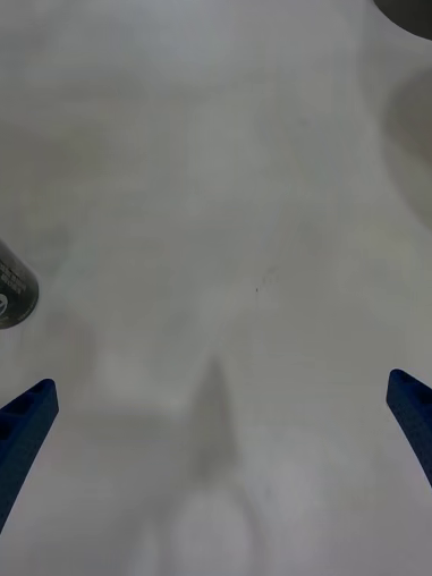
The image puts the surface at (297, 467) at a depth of 31.3 centimetres.
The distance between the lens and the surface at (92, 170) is 36.9 centimetres.
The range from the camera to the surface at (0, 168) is 35.9 centimetres.
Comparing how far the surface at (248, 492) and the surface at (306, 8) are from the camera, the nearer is the surface at (248, 492).
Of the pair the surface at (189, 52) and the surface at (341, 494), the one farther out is the surface at (189, 52).
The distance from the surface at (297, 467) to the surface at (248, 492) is 3.7 centimetres.
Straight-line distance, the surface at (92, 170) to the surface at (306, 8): 29.0 centimetres.
